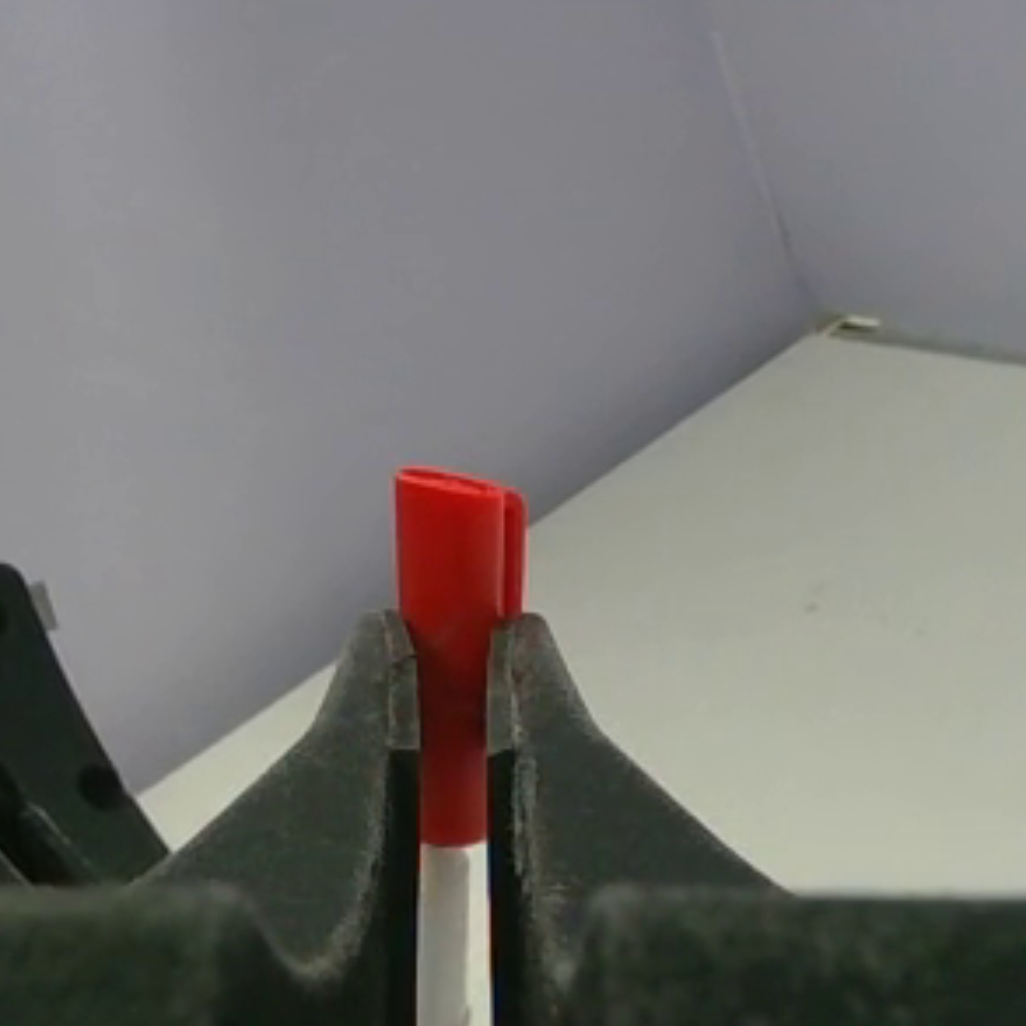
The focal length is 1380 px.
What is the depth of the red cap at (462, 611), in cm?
13.5
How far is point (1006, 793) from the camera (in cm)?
49.6
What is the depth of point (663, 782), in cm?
58.0
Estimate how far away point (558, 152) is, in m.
0.83
